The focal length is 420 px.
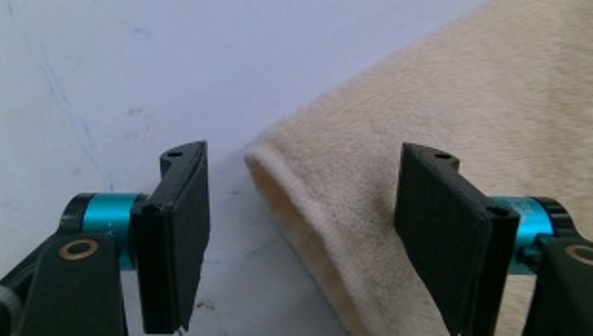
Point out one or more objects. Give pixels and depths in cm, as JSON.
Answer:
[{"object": "towel", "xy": [307, 184], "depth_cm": 10.5}]

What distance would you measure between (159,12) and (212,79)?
38 millimetres

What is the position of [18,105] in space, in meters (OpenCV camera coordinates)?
(-0.092, -0.021, 0.129)

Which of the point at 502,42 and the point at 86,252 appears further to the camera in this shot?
the point at 502,42

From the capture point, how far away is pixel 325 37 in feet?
0.509

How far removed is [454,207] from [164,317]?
2.20 inches

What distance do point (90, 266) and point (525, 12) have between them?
0.581ft

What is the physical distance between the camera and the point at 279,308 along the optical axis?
0.113 metres

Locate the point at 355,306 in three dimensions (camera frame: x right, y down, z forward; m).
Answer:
(0.015, 0.037, 0.113)

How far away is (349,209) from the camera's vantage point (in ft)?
0.340

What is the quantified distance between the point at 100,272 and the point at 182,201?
0.061 ft

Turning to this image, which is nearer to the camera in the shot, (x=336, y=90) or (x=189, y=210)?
(x=189, y=210)

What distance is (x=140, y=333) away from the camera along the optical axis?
0.344 ft

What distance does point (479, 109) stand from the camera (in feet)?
0.442

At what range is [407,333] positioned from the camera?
103 millimetres

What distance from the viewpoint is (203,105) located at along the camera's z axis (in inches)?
5.38

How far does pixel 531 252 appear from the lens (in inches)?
3.05

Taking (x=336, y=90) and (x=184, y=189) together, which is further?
(x=336, y=90)
